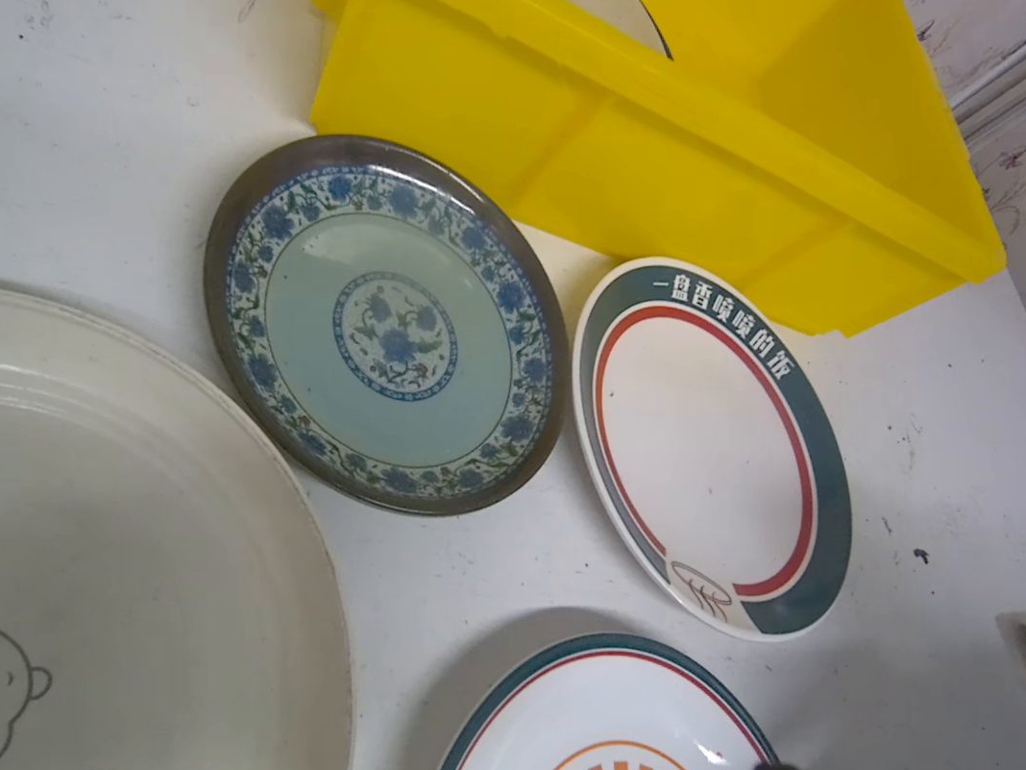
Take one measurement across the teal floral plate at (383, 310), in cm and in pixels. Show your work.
Physical size ~ 14.9 cm
Edges: (226, 194), (547, 453)
Size in the image = sqrt((547 - 226)**2 + (453 - 194)**2) = 412 px
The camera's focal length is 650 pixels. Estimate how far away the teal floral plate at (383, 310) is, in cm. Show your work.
Distance = focal length * physical size / size in the image = 650 * 14.9 / 412 = 23.5 cm
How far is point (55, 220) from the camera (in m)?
0.215
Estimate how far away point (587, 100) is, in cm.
24.9
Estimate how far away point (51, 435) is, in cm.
18.9
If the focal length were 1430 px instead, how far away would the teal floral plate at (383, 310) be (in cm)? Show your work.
Distance = focal length * physical size / size in the image = 1430 * 14.9 / 412 = 51.7 cm
